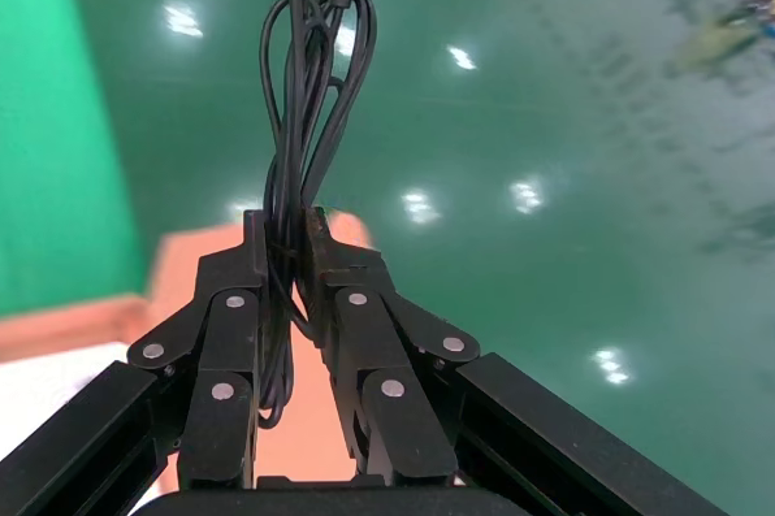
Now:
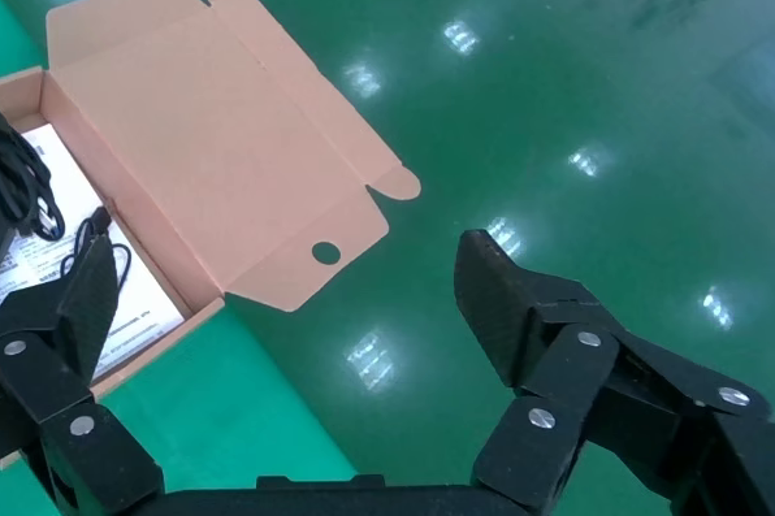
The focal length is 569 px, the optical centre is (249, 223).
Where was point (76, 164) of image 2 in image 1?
hidden
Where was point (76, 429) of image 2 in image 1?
on the gripper
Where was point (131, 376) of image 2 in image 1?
out of view
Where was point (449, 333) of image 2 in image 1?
out of view
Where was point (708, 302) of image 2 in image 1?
out of view
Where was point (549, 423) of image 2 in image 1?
on the gripper
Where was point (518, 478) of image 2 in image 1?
on the gripper
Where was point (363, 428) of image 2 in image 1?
out of view
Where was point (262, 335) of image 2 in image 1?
out of view
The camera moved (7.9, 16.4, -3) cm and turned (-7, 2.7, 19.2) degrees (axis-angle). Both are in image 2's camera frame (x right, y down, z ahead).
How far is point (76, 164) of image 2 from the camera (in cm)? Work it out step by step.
Match in image 1: hidden, so can't triangulate
Depth ≈ 45.6 cm
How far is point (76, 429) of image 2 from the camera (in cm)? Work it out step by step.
Match in image 1: it moves with the camera, so can't triangulate
Depth ≈ 8.2 cm
